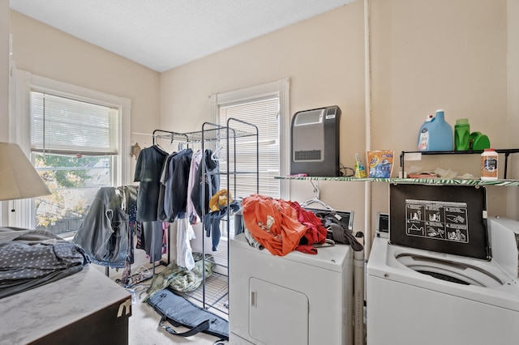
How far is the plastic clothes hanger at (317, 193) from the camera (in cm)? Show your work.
Edges: (309, 179), (334, 210)
Actual size ≈ 37.4 cm
Size in pixels = √((334 - 309)² + (210 - 179)²) = 40 px
Focal length ≈ 210 px
Depth = focal length · actual size / size in pixels = 210 · 37.4 / 40 = 196.3 cm
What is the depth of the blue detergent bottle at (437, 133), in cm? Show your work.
Edges: (438, 109), (438, 151)
Actual size ≈ 28.6 cm
Size in pixels = 151 - 109 = 42 px
Depth = focal length · actual size / size in pixels = 210 · 28.6 / 42 = 143.0 cm
